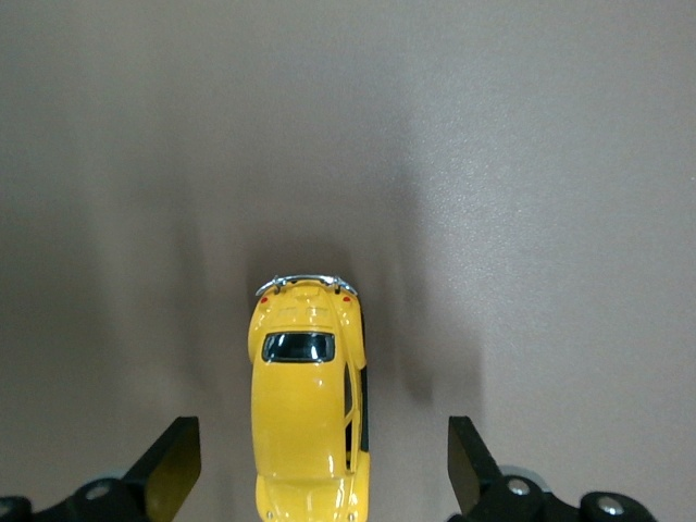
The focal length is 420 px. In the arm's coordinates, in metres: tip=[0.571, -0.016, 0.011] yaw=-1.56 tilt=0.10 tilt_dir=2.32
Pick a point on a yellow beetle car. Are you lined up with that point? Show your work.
Yellow beetle car: pixel (306, 328)
Going straight down, the gripper lands at: (324, 425)
Offset right in the picture ≈ -0.006 m
Offset up in the picture ≈ 0.040 m
Picture right, in the arm's axes = (cos(yaw), sin(yaw)) = (cos(-1.56), sin(-1.56)) = (0.011, -1.000)
Picture up, in the arm's axes = (-sin(yaw), cos(yaw)) = (1.000, 0.011)
Move = offset right × picture right + offset up × picture up = -0.006 × (0.011, -1.000) + 0.040 × (1.000, 0.011) = (0.040, 0.006) m
New position = tip + move = (0.571, -0.016) + (0.040, 0.006) = (0.611, -0.010) m
Distance to move = √(0.040² + 0.006²) = 0.040 m
Lined up (within 0.02 m)? 0.040 ≥ 0.02, so no
